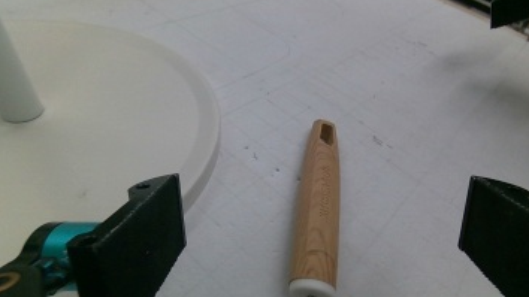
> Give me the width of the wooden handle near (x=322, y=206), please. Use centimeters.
Something like 2.1cm.
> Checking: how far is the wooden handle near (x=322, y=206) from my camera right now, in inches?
Looks like 6.4in.
